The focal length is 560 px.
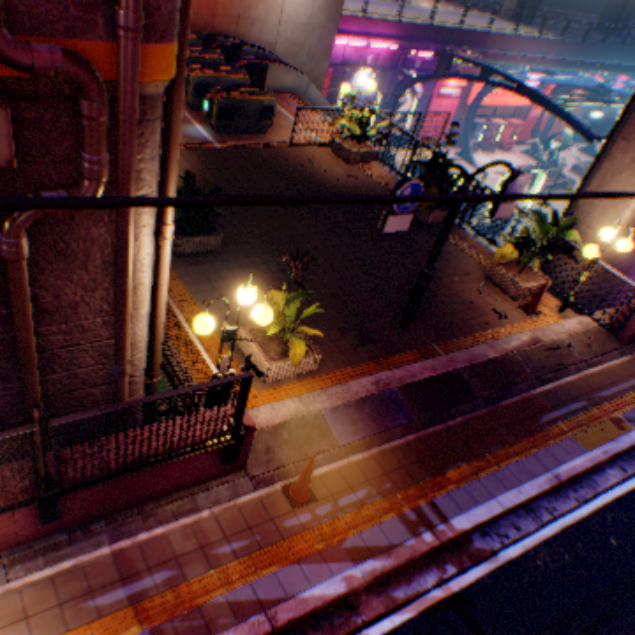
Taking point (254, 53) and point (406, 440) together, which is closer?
point (406, 440)

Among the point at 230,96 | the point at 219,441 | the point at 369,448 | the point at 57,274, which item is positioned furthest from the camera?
the point at 230,96

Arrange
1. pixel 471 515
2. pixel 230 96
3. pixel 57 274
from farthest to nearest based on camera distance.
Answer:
pixel 230 96
pixel 471 515
pixel 57 274

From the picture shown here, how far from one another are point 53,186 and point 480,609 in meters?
7.30

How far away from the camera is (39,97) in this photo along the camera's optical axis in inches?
197

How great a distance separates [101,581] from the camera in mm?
6190

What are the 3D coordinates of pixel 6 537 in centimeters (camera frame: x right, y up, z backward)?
(-354, -250, -599)

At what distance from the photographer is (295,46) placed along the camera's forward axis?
1002 inches

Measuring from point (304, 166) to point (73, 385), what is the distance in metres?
11.2

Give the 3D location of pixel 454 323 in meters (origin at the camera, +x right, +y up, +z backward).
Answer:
(2.81, -0.18, -12.04)

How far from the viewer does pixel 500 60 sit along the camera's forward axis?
33076mm

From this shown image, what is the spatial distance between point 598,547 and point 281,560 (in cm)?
512

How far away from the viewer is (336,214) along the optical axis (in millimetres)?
14751

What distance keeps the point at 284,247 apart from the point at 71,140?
300 inches

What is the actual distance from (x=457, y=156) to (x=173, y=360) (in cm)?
3533

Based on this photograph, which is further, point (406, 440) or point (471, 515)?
point (406, 440)

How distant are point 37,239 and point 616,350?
39.6ft

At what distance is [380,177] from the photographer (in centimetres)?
1737

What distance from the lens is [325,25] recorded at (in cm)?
2566

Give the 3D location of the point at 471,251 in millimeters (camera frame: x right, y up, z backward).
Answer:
(3886, 1622, -14912)

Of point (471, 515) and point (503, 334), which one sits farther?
point (503, 334)

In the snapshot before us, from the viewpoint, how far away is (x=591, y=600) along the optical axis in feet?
26.1

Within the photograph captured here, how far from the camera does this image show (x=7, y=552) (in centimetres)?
612
